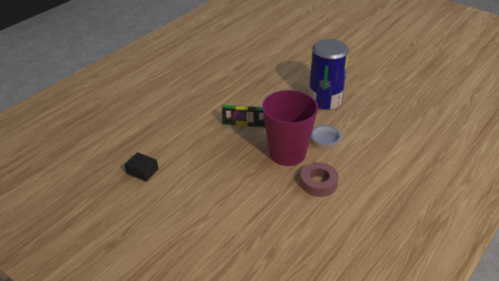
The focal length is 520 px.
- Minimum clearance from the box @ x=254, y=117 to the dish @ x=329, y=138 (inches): 3.0 inches
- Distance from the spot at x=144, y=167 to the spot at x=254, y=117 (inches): 8.8 inches
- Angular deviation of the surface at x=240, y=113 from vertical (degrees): 2°
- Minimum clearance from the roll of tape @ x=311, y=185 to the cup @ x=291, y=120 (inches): 0.9 inches
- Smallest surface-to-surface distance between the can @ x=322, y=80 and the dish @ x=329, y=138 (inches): 2.3 inches
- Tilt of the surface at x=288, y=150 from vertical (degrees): 8°
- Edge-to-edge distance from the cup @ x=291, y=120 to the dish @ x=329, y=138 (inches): 0.7 inches
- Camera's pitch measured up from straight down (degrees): 49°
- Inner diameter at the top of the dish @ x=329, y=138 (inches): 1.8 inches
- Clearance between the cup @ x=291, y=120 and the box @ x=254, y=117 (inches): 1.5 inches
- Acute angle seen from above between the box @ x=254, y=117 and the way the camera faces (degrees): 84°
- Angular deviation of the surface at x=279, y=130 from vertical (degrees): 8°
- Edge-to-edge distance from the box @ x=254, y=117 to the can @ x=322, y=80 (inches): 3.8 inches
